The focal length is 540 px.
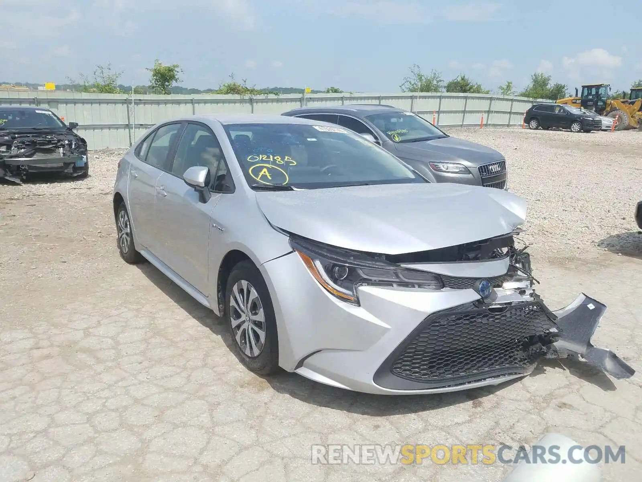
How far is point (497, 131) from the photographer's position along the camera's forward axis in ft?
88.8

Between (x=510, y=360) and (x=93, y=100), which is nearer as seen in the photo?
(x=510, y=360)

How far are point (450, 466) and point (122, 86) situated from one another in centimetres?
3615

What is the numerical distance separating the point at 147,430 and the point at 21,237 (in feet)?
16.3

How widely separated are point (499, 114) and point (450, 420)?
33820 mm

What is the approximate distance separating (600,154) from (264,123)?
16.9 metres

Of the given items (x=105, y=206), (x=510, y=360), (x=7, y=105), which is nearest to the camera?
(x=510, y=360)

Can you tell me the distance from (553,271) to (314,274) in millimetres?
3928

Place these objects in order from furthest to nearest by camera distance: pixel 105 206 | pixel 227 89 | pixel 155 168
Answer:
1. pixel 227 89
2. pixel 105 206
3. pixel 155 168

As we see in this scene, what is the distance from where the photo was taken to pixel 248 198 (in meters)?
3.59

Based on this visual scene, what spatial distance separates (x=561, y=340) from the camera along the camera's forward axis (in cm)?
361

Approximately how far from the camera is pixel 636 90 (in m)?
34.3

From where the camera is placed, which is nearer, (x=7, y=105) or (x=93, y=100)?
(x=7, y=105)

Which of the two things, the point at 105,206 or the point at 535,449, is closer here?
the point at 535,449

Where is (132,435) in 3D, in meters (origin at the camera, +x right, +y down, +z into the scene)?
(-1.02, 1.05, 2.93)

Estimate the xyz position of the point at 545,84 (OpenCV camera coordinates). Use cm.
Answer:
(2789, -1946, 6712)

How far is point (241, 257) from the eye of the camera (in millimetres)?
3537

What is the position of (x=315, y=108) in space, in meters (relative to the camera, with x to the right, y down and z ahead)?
(-0.11, -2.39, 9.78)

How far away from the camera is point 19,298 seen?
4.91 m

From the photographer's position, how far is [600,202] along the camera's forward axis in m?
9.86

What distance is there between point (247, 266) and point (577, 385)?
226 centimetres

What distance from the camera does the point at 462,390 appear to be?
3.17 metres

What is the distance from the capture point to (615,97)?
5166 centimetres
